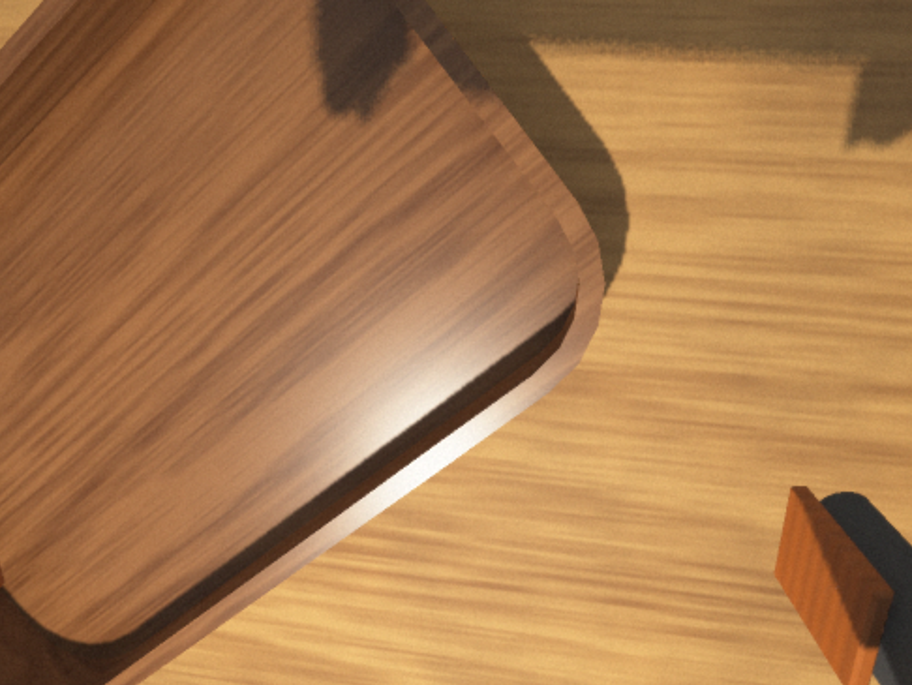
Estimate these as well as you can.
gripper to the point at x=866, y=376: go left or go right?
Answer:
Right
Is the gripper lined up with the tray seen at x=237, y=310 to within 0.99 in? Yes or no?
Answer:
No
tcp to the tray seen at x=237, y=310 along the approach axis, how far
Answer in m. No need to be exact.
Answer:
0.13 m
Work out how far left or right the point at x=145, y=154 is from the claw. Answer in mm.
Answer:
Left 85 mm
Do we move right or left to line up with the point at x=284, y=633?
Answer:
Left
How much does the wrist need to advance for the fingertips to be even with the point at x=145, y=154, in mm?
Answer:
146 mm
